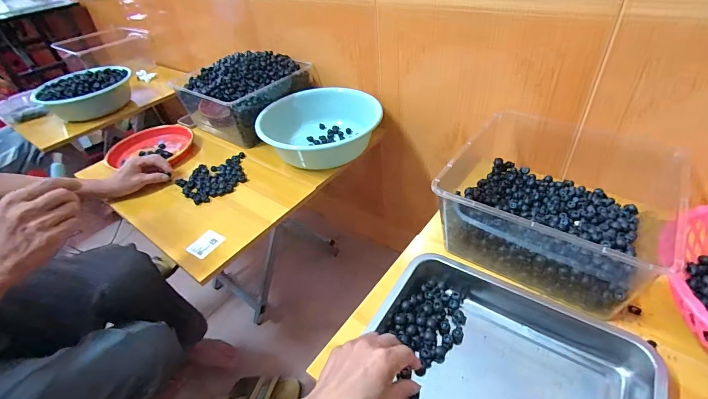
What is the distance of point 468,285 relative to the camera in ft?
1.79

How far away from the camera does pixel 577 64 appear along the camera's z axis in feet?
1.95

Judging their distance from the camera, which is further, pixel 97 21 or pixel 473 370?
pixel 97 21

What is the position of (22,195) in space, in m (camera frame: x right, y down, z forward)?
(-0.443, -0.006, 0.463)

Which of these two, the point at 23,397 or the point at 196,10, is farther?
the point at 196,10

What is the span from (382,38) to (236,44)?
0.63 meters

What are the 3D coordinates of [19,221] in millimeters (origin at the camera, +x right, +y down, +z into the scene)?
(-436, 27, 452)

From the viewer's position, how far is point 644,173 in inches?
23.99

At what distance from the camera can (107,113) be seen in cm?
128.6

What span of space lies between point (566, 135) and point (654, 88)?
0.15 m

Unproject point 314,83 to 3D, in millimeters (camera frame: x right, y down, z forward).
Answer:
(-118, -343, 1018)

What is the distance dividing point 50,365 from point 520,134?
97.9 cm

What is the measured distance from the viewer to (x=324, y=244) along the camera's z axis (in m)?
1.22

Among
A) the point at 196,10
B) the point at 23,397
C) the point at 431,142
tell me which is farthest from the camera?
the point at 196,10

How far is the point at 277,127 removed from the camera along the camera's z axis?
927 mm

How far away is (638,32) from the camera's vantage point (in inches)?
20.62

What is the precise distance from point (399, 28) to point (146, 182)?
2.259 ft

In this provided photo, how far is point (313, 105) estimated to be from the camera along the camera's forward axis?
94.1cm

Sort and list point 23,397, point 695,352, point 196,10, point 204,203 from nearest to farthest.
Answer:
point 695,352 < point 23,397 < point 204,203 < point 196,10

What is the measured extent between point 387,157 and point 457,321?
58.6 centimetres

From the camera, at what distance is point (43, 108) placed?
1371 millimetres

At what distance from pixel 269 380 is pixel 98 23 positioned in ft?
7.54

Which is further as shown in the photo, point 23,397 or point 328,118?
point 328,118
